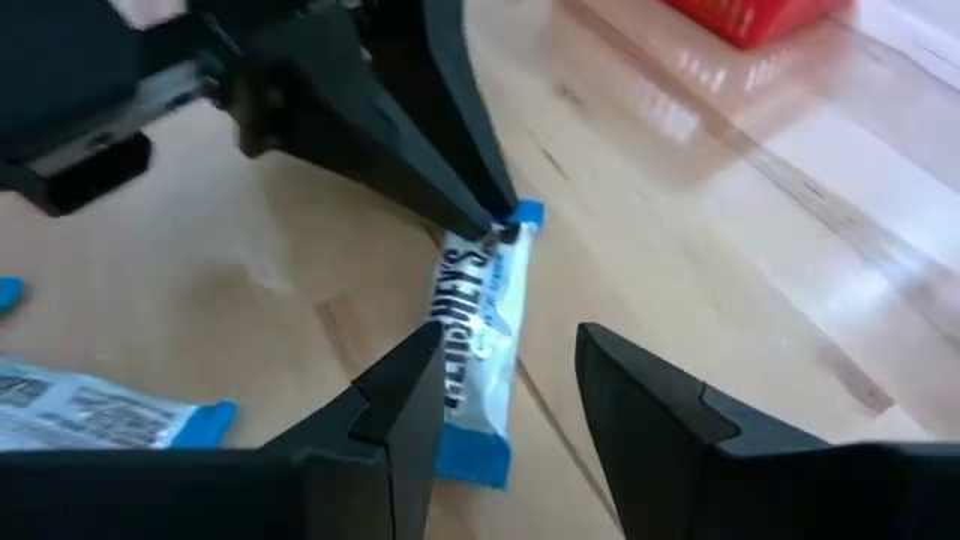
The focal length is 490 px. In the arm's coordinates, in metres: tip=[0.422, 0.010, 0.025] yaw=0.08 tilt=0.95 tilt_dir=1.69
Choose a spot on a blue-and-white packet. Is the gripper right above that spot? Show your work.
Blue-and-white packet: at (482, 269)
Where the gripper would land: (520, 400)
Gap right in the image: about -0.010 m
Gap up in the image: about 0.036 m
Image right, in the arm's axes = (cos(yaw), sin(yaw)) = (cos(0.08), sin(0.08)) = (0.997, 0.080)
Image up, in the arm's axes = (-sin(yaw), cos(yaw)) = (-0.080, 0.997)
Move = gap right * image right + gap up * image up = -0.010 * (0.997, 0.080) + 0.036 * (-0.080, 0.997) = (-0.013, 0.035) m
Target = tip + move = (0.422, 0.010) + (-0.013, 0.035) = (0.409, 0.045) m
Distance to move = sqrt((-0.013)^2 + 0.035^2) = 0.037 m
Lined up (within 0.02 m)? 0.037 >= 0.02, so no
